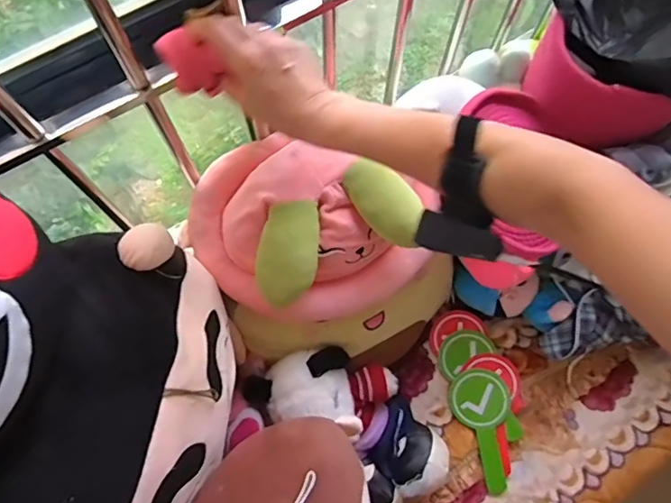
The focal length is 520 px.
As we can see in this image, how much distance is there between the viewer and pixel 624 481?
0.879 meters

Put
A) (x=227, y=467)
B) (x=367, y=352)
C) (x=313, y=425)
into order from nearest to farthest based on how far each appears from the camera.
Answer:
(x=227, y=467)
(x=313, y=425)
(x=367, y=352)

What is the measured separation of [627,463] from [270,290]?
0.705 meters

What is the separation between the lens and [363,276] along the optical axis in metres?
0.730

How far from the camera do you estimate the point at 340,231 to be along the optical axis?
0.658 m

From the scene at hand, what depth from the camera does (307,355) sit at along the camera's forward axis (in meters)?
0.743

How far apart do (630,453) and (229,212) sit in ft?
2.600

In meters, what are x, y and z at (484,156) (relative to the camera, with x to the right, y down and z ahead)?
(0.113, -0.072, 0.395)

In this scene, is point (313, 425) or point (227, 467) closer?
point (227, 467)

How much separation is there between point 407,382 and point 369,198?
0.410 metres

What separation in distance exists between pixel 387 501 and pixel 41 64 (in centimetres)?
73.1

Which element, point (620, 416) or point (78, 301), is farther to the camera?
point (620, 416)

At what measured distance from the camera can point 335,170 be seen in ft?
2.116

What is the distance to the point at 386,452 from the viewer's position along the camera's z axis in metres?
0.818

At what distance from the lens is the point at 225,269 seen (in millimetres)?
699

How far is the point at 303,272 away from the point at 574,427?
0.597 m

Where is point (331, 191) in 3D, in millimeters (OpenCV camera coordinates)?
(-6, -76, 650)

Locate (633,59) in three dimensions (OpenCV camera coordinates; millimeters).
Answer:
(384, -248, 672)

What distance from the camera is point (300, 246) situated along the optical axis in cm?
62.9

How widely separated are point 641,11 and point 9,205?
2.550ft

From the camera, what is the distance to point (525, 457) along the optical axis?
87.9cm

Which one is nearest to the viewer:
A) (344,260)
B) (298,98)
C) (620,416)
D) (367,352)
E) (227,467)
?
(298,98)

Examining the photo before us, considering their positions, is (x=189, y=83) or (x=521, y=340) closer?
(x=189, y=83)
